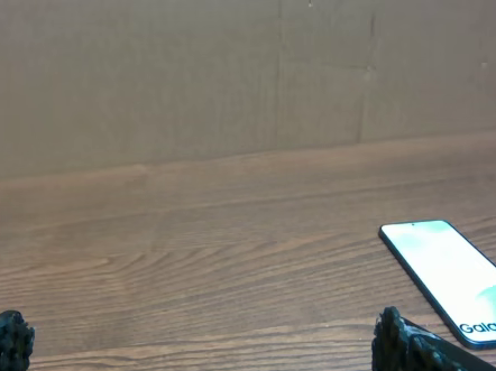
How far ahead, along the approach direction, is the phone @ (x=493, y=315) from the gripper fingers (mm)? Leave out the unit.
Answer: 148
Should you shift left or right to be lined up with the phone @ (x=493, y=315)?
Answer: right
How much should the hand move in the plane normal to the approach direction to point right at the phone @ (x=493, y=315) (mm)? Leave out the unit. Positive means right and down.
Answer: (228, 135)
